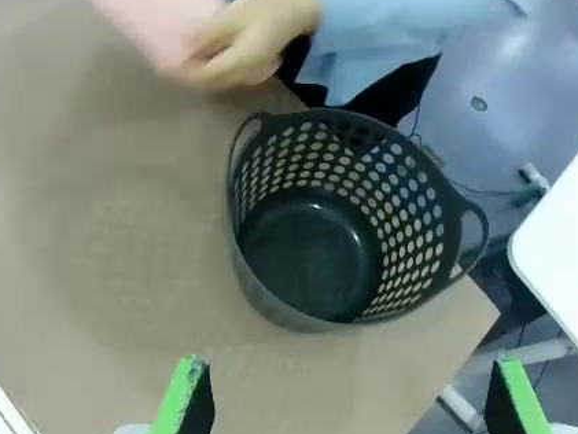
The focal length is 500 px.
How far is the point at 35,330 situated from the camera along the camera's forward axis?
57.2cm

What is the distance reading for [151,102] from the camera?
0.722m

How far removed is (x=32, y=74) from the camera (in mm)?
701

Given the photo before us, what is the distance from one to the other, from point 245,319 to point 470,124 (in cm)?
164.0

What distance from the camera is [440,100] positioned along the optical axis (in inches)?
77.65

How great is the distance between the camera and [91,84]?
715mm

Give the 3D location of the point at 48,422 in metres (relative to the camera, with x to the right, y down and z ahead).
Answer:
(-0.304, 0.250, 0.533)

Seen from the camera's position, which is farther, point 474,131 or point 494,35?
point 494,35

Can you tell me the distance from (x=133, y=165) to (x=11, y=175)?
0.185 m

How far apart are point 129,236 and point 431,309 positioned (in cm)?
43.6

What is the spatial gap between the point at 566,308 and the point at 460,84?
1503 millimetres

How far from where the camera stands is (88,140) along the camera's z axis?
681 mm

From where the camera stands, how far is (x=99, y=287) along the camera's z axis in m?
0.610

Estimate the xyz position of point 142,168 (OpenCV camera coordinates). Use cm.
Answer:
(-20.8, -6.9, 68.2)

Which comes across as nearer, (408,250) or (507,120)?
(408,250)

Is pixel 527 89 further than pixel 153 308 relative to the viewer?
Yes

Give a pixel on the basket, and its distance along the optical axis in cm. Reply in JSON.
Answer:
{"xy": [409, 223], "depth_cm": 60.8}

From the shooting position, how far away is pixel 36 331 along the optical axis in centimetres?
57.2
